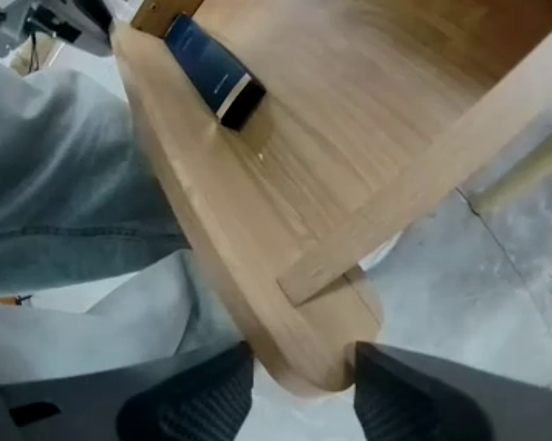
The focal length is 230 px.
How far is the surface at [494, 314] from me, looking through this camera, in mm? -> roughly 303 millimeters
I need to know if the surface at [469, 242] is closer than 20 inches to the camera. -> yes
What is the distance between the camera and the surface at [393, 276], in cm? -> roughly 39.0 centimeters
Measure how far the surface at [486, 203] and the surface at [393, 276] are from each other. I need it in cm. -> roughly 20.5 centimeters
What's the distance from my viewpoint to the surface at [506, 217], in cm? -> roughly 30.5 centimeters
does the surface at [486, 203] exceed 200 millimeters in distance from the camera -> yes
